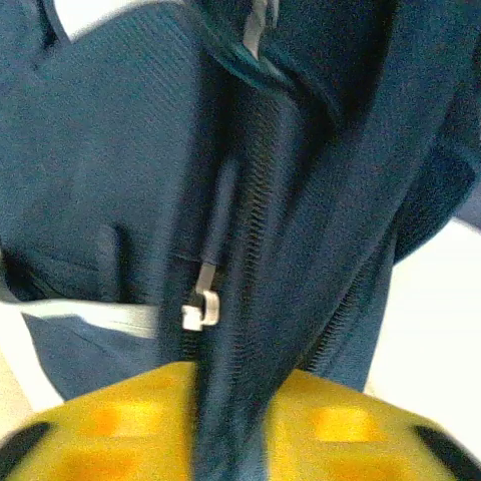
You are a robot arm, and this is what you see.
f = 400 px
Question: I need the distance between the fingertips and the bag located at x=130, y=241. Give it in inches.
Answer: ~3.7 inches

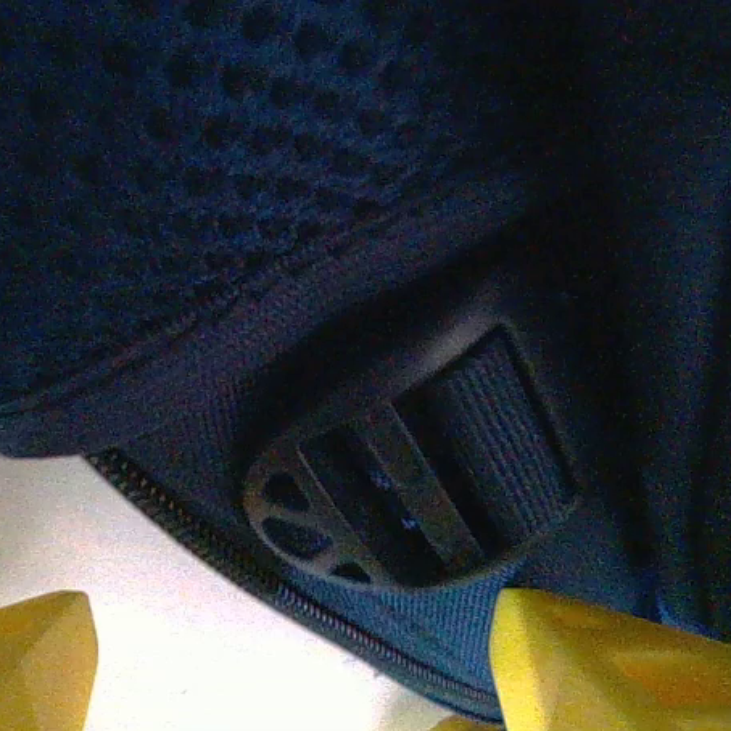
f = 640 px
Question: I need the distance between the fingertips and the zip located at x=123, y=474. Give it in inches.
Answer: ~1.3 inches

